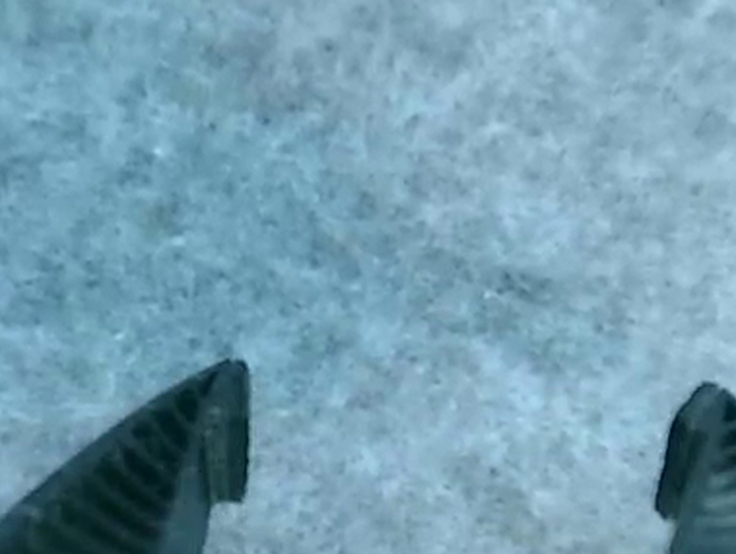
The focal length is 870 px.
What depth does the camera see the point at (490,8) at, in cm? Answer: 12.0 cm
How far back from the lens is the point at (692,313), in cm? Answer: 12.9 cm
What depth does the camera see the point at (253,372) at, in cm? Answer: 12.4 cm
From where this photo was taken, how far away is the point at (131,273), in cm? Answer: 12.0 cm
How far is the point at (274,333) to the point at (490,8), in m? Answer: 0.054 m
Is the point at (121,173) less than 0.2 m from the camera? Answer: yes
